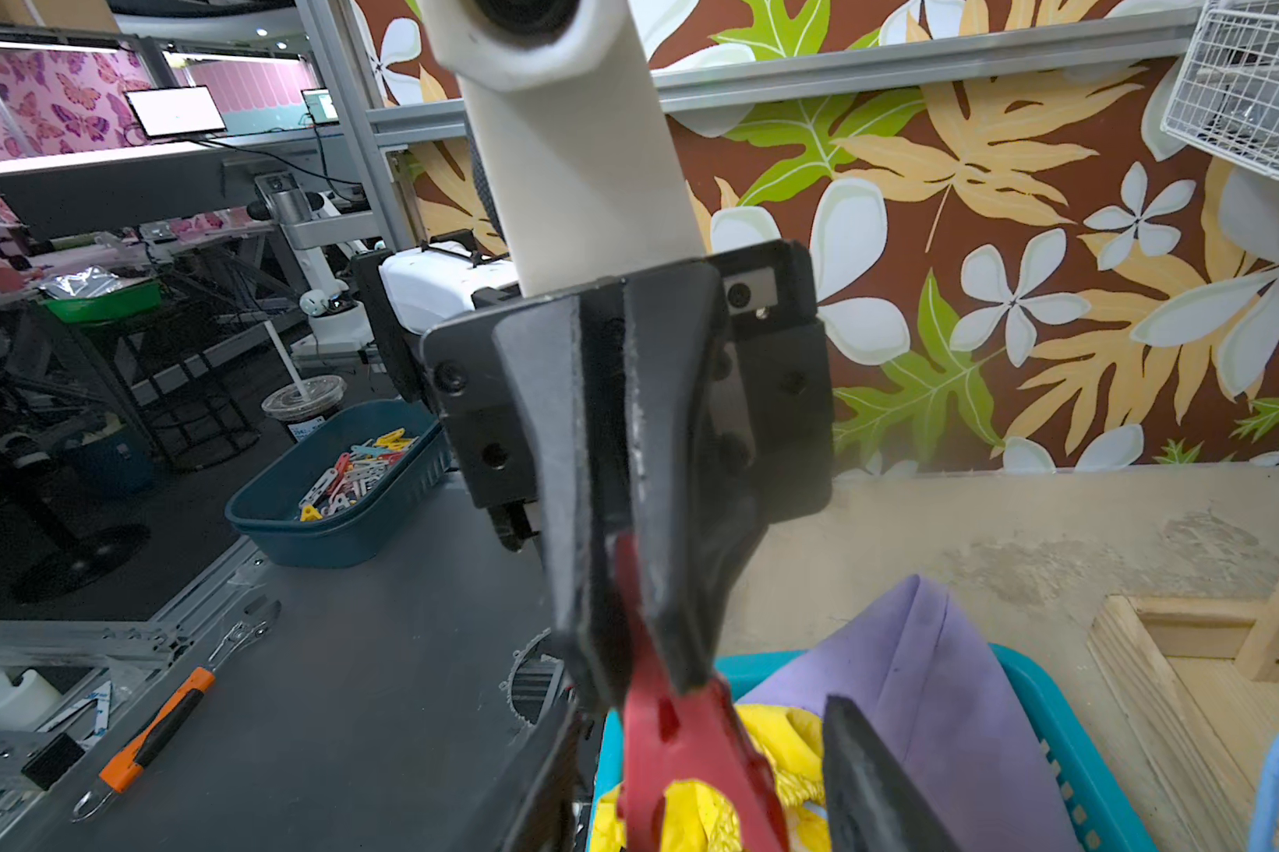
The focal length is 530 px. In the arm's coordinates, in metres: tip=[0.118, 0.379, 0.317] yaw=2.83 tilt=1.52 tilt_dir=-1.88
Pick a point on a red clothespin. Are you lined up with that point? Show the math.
Red clothespin: at (682, 749)
Going straight down, the gripper lands at: (701, 729)
Gap right in the picture ≈ -0.002 m
Gap up in the picture ≈ -0.010 m
Picture right, in the arm's axes = (cos(yaw), sin(yaw)) = (cos(2.83), sin(2.83)) = (-0.952, 0.307)
Picture up, in the arm's axes = (-sin(yaw), cos(yaw)) = (-0.307, -0.952)
Move = gap right × picture right + gap up × picture up = -0.002 × (-0.952, 0.307) + (-0.010) × (-0.307, -0.952) = (0.005, 0.009) m
Goal = tip + move = (0.118, 0.379) + (0.005, 0.009) = (0.123, 0.388) m
Length of the move = √(0.005² + 0.009²) = 0.010 m
Lined up (within 0.02 m)? 0.010 < 0.02, so yes
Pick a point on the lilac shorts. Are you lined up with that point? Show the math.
Lilac shorts: at (926, 694)
Going straight down, the gripper lands at: (701, 729)
Gap right in the picture ≈ 0.108 m
Gap up in the picture ≈ 0.125 m
Picture right, in the arm's axes = (cos(yaw), sin(yaw)) = (cos(2.83), sin(2.83)) = (-0.952, 0.307)
Picture up, in the arm's axes = (-sin(yaw), cos(yaw)) = (-0.307, -0.952)
Move = gap right × picture right + gap up × picture up = 0.108 × (-0.952, 0.307) + 0.125 × (-0.307, -0.952) = (-0.141, -0.086) m
Goal = tip + move = (0.118, 0.379) + (-0.141, -0.086) = (-0.023, 0.293) m
Length of the move = √((-0.141)² + (-0.086)²) = 0.165 m
Lined up (within 0.02 m)? 0.165 ≥ 0.02, so no
